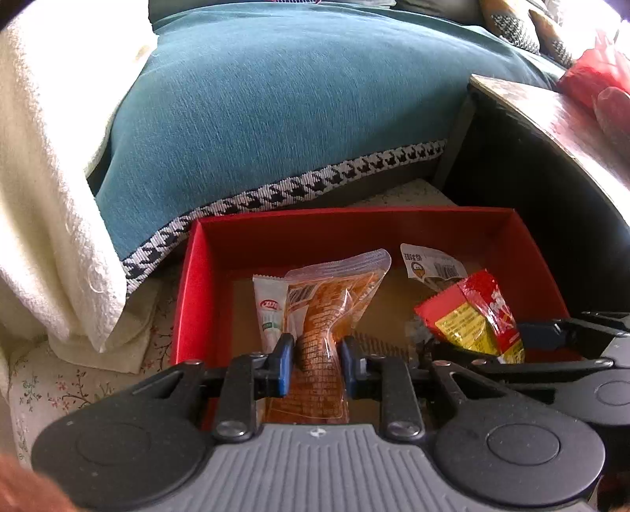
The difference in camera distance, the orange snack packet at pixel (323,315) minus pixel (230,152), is -39 mm.
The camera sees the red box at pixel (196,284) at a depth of 187 mm.
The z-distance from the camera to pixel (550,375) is 85 mm.
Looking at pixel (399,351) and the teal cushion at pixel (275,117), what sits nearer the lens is the teal cushion at pixel (275,117).
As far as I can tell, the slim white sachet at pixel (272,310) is 205 mm from the camera.
